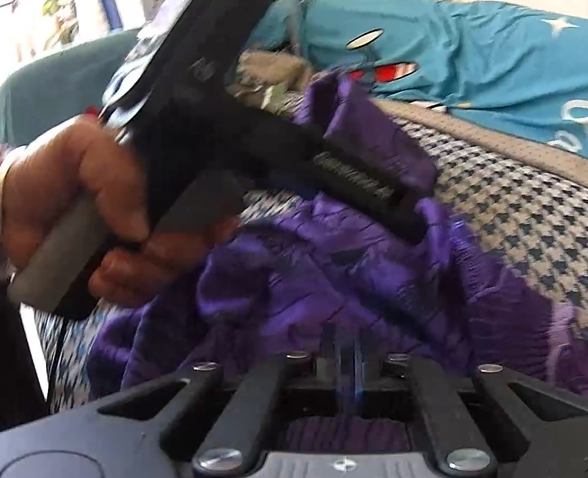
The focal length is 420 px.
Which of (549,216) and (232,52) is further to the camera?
(549,216)

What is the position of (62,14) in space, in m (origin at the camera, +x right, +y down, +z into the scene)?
(-1.053, -0.971, 1.467)

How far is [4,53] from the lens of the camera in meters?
1.201

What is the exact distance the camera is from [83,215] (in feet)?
0.575

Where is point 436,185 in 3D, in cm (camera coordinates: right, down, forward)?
(13.9, -5.2, 39.6)

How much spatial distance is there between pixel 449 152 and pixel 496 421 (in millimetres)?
435

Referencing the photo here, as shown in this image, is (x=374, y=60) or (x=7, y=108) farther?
(x=374, y=60)

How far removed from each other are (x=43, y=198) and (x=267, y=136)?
10.9cm

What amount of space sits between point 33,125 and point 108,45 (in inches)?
6.78

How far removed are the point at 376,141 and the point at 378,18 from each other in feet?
1.108

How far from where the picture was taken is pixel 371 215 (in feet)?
0.589

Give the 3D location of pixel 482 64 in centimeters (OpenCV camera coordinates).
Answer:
(24.0, -22.8, 47.5)

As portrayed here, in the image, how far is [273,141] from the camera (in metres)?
0.171

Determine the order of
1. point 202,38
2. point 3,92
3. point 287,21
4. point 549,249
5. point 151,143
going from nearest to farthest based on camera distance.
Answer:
point 202,38 < point 151,143 < point 549,249 < point 3,92 < point 287,21

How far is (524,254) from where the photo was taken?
0.977 feet

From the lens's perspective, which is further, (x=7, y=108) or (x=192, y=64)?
(x=7, y=108)

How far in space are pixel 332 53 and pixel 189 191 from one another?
603mm

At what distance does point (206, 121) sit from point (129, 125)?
34 mm

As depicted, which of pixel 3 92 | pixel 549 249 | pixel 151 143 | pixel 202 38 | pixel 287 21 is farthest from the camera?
pixel 287 21

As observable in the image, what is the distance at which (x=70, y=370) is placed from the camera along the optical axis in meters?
0.260

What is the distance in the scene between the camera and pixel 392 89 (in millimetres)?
596

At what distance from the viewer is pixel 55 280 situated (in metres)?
0.176

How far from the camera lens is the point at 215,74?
0.534ft
